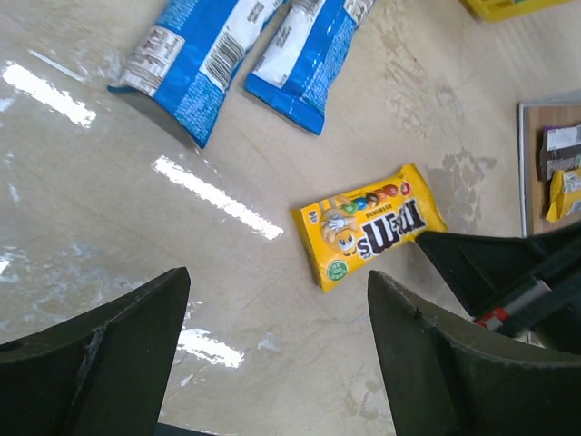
Is the blue packet at column 295, row 73 within a radius of 20 cm around the gripper fingertips? Reply YES or NO.
YES
To grab the small yellow candy bag at column 346, row 229, do I steer left or right? Answer in a sentence.
For alignment with the small yellow candy bag at column 346, row 229, the direction of travel is right.
how far in front of the tool tip is the small yellow candy bag at column 346, row 229, along the approach
In cm, please. Answer in a sentence.
Depth-wise, along the approach, the small yellow candy bag at column 346, row 229 lies in front of the fingers by 9.1 cm.
